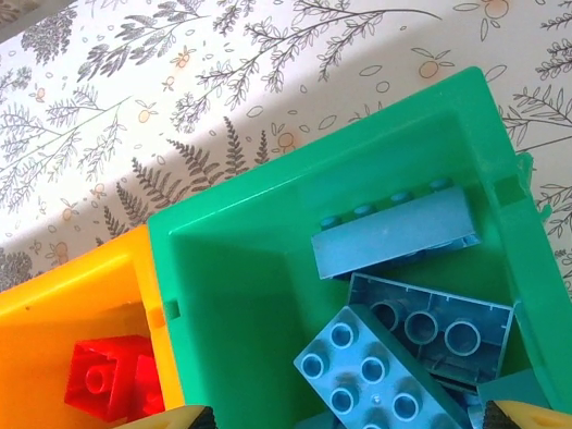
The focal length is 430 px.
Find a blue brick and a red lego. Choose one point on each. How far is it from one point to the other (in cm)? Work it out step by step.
Blue brick: at (405, 419), depth ≈ 13.9 cm
Red lego: at (113, 380), depth ≈ 20.0 cm
Offset in the image plane ≈ 13.0 cm
Depth offset = 20.0 - 13.9 = 6.1 cm
Straight-line distance = √(offset in the image plane² + depth offset²) = √(13.0² + 6.1²) = 14.4 cm
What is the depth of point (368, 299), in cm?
17.5
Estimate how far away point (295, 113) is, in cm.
22.2
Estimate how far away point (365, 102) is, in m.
0.207
